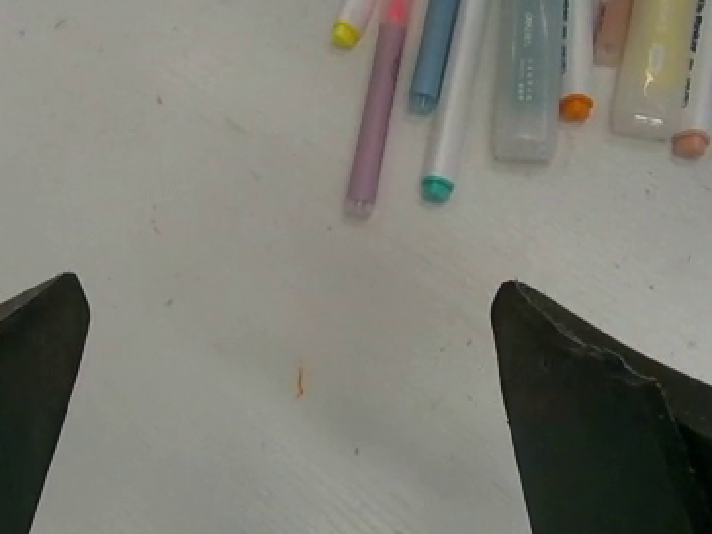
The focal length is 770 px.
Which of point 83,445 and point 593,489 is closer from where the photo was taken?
point 593,489

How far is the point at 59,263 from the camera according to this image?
32.3 cm

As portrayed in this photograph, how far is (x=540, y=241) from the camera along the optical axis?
29.5 cm

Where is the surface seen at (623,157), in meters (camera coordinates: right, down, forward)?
(0.102, -0.042, 0.296)

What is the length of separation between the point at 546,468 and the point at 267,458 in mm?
190

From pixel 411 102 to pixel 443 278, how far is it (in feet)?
0.236

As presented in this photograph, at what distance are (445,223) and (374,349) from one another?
5.6 centimetres

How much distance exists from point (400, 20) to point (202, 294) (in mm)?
138

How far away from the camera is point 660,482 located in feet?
0.271

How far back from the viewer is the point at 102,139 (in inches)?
13.00

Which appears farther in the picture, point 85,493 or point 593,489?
point 85,493

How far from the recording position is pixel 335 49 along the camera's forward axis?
321 millimetres

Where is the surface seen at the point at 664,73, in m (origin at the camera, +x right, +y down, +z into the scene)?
(0.115, -0.073, 0.287)

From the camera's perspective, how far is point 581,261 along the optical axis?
0.292 metres

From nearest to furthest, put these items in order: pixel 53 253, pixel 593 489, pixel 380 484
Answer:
pixel 593 489
pixel 380 484
pixel 53 253

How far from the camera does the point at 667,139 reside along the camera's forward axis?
294 mm

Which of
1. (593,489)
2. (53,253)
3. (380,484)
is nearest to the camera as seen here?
(593,489)

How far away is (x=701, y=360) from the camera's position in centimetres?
28.0

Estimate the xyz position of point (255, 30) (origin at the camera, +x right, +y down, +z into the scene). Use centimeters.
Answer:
(-4.4, -10.4, 32.8)

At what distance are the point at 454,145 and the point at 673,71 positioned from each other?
0.281 ft

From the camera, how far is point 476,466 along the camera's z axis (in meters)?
0.285

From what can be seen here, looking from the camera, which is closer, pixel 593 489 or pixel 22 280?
pixel 593 489

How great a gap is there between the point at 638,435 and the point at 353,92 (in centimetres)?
24.9
